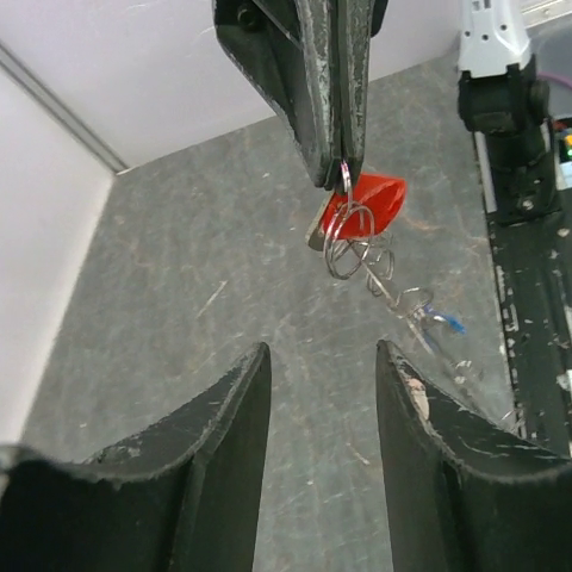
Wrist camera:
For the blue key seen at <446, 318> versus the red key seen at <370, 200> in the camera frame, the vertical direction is down.
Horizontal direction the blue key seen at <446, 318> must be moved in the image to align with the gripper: left.
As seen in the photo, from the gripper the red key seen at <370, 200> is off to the right.
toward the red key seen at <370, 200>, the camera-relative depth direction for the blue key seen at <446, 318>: closer
